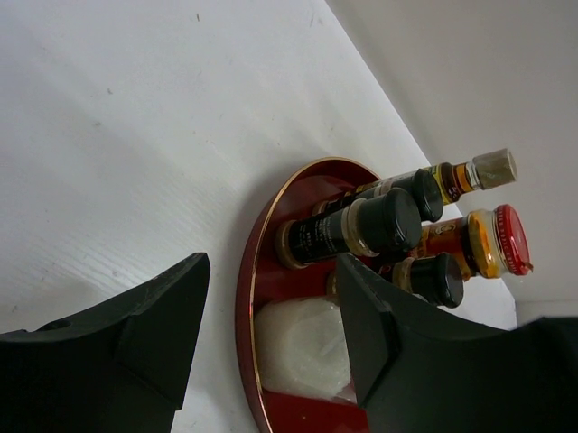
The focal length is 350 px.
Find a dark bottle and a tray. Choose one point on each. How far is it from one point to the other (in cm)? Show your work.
Dark bottle: pixel (384, 223), depth ≈ 21.4 cm
Tray: pixel (265, 281), depth ≈ 26.7 cm
Offset in the image plane ≈ 8.7 cm
Depth offset = 26.7 − 21.4 = 5.3 cm
Total distance = √(offset in the image plane² + depth offset²) = √(8.7² + 5.3²) = 10.2 cm
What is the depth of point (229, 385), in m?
0.229
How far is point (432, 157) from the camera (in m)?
0.608
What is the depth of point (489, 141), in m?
0.550
